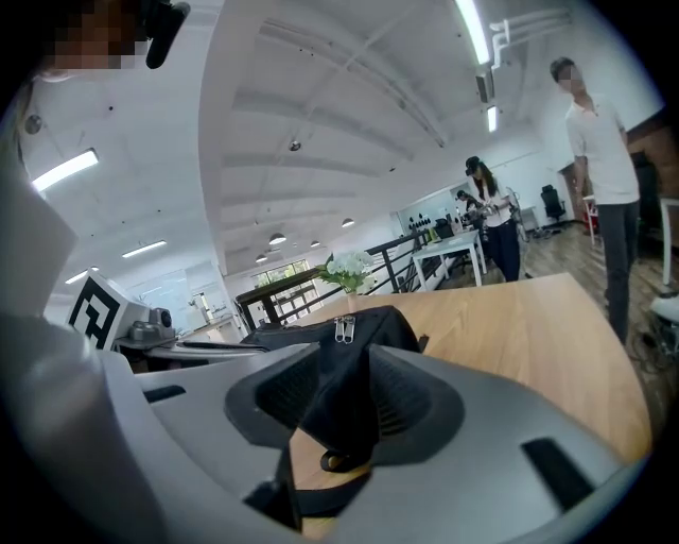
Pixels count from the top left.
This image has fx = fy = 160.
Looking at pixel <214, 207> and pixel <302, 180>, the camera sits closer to pixel <214, 207>.
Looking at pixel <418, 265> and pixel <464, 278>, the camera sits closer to pixel <418, 265>.
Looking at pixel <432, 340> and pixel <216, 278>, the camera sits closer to pixel <432, 340>.
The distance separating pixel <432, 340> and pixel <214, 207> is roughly 2.4 m.
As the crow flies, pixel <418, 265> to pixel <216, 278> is 5.4 m.
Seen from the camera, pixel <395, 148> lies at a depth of 3.9 m.
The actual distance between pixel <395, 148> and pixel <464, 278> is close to 4.0 m.
